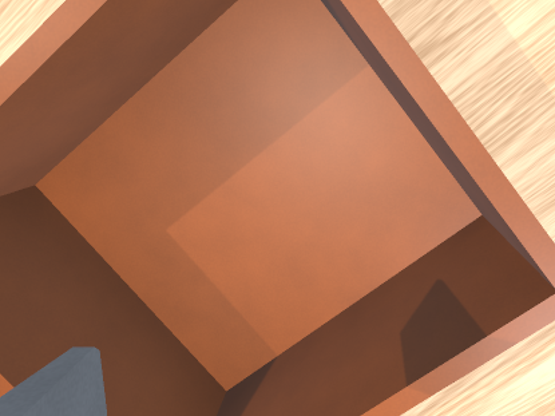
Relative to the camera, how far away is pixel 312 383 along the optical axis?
173mm

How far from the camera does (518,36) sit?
6.54 inches

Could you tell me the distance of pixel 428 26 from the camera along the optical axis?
0.171m

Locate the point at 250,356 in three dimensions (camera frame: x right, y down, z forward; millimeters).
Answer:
(-12, 71, 222)

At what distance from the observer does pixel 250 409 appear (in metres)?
0.193

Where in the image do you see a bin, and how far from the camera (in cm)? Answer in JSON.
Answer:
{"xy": [222, 208], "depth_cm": 20.3}

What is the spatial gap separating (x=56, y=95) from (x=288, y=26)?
3.46 inches

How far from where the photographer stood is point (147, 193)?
0.207 meters

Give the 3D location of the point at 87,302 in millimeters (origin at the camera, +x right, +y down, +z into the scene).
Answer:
(-78, 39, 196)

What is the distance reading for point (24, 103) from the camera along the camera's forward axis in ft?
0.443

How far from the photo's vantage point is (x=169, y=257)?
0.214 metres

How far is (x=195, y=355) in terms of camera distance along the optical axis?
22.6cm

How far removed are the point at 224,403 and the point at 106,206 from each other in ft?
0.351
